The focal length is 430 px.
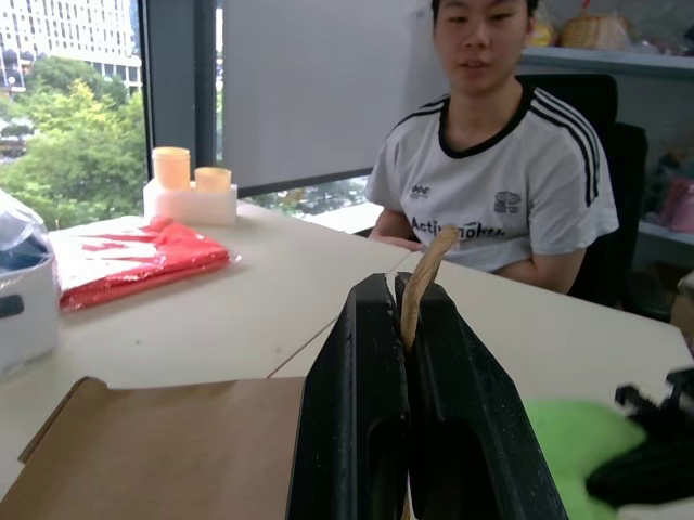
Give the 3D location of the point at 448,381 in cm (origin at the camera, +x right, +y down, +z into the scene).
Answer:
(1.4, 1.7, 6.1)

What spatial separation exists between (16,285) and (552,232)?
30.30 inches

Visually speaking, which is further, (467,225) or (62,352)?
(467,225)

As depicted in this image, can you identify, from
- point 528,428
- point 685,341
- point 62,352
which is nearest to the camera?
point 528,428

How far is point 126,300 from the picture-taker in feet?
1.58

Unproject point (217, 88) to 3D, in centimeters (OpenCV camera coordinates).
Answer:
(-30.5, -40.7, 100.1)

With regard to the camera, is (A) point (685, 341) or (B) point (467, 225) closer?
(A) point (685, 341)

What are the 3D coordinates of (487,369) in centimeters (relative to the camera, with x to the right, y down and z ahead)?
(2.2, 1.7, 6.6)

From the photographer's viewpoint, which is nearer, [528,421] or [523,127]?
[528,421]

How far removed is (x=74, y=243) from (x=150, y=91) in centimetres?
65.0

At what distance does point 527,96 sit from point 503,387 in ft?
2.80

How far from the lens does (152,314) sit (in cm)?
46.4

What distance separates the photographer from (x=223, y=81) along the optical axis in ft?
3.31

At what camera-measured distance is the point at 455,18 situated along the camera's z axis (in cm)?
71.2

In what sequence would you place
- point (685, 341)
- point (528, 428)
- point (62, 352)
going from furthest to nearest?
point (685, 341) → point (62, 352) → point (528, 428)

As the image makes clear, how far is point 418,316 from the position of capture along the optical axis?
72 millimetres

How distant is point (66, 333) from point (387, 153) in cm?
74.5

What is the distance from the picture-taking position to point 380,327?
68 mm

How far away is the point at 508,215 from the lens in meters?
0.81

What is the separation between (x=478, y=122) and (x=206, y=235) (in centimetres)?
53.7

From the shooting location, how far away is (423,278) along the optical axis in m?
0.08

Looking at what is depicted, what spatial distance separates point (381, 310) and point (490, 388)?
21 mm

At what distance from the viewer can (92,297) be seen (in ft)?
1.50
